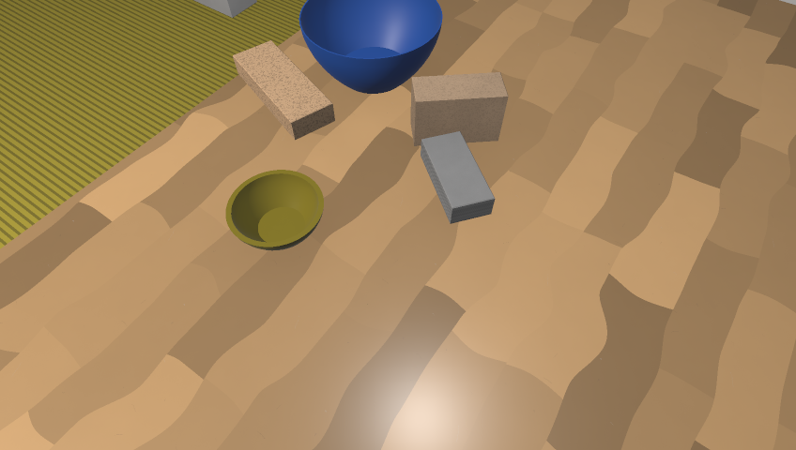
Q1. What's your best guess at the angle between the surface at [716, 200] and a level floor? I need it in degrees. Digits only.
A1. 0

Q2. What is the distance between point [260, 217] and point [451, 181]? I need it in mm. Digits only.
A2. 181

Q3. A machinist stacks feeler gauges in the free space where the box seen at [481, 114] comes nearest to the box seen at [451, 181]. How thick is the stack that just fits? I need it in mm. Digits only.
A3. 6

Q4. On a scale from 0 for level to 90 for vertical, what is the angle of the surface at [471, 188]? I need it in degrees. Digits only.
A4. 0

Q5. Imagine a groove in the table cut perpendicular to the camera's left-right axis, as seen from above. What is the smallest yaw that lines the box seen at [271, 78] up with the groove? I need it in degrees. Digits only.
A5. 36

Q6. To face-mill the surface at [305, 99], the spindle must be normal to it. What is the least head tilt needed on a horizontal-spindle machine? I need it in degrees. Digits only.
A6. 90

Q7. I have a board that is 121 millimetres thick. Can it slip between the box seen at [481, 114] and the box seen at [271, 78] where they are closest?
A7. nope

